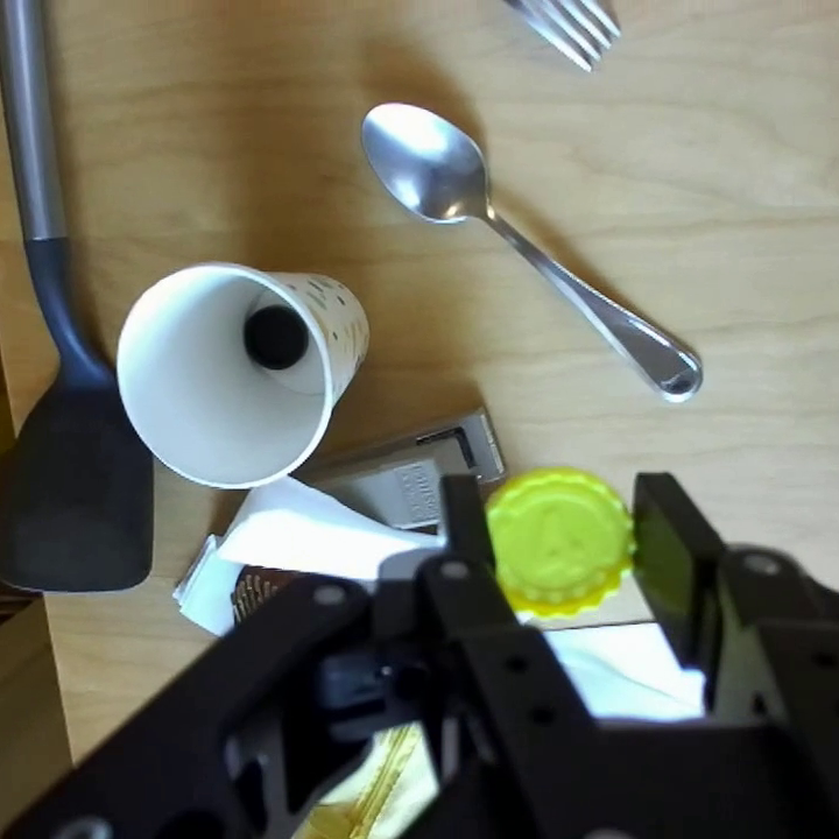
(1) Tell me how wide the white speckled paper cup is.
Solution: 3.6 inches
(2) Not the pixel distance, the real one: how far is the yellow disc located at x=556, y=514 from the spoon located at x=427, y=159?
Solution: 10.2 inches
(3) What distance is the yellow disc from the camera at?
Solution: 6.5 inches
